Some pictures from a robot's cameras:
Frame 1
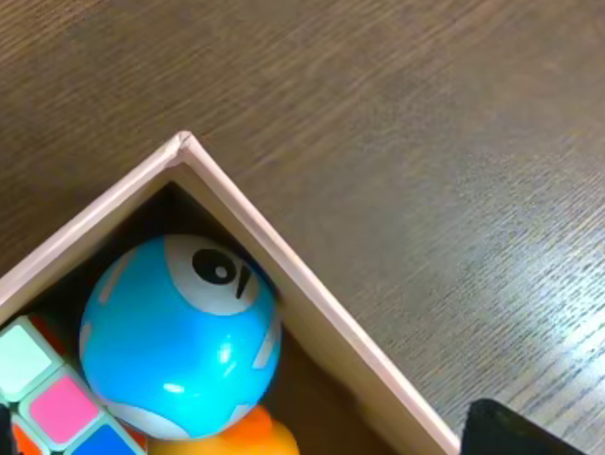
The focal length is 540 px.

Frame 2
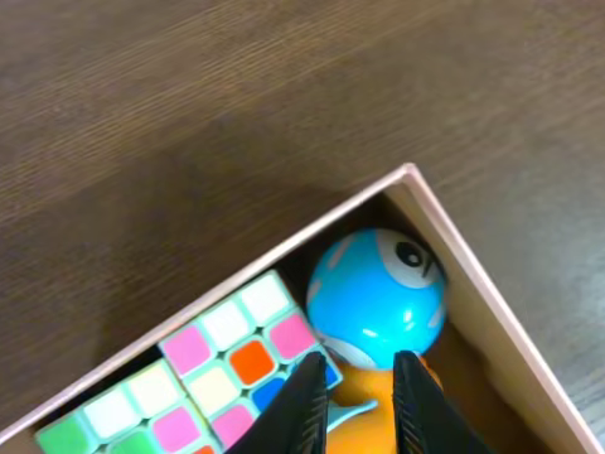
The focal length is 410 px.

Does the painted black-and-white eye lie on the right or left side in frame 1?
Left
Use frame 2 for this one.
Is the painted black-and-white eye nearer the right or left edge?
Right
